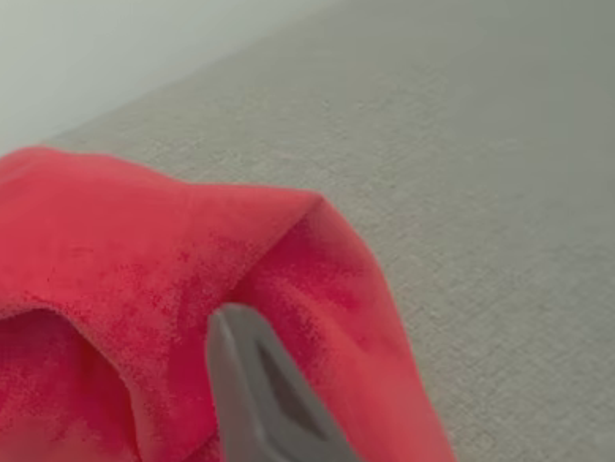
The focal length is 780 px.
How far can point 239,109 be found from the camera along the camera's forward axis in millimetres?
365

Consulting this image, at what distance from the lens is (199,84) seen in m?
0.392

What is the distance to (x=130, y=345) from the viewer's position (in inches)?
5.23

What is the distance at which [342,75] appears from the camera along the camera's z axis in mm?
375

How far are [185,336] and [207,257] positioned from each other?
0.015m

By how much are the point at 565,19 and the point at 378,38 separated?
75mm

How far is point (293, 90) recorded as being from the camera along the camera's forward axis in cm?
37.0

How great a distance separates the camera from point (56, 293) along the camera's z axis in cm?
13.0

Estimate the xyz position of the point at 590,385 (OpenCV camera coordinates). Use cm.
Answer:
(7.0, 4.0, 24.0)

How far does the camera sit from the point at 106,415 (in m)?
0.149

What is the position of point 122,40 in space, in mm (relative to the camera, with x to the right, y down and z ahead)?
(-135, -145, 578)

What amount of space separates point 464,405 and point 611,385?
37mm

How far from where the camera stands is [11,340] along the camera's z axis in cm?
14.0

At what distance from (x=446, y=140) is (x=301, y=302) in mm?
175

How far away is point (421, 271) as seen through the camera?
272 mm

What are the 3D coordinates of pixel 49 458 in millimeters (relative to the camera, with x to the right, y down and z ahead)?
(-50, 46, 151)
